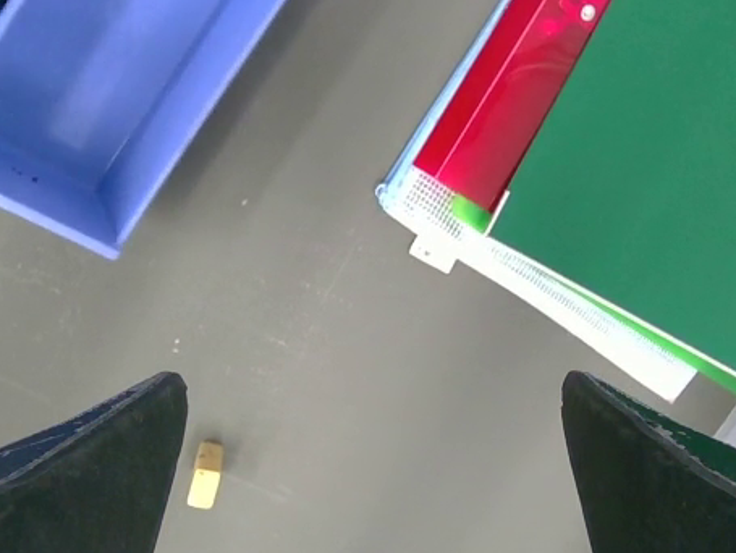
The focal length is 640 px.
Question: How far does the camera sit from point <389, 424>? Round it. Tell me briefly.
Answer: Roughly 38 centimeters from the viewpoint.

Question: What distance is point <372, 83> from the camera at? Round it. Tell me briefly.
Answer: 33 centimeters from the camera.

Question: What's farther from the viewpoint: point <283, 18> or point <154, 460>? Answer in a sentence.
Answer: Point <283, 18> is farther.

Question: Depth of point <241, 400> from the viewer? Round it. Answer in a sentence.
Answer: It's 36 centimeters away.

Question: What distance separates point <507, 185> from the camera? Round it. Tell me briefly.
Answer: Maybe 34 centimeters.

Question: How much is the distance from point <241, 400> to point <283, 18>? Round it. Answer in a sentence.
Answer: The distance is about 20 centimeters.

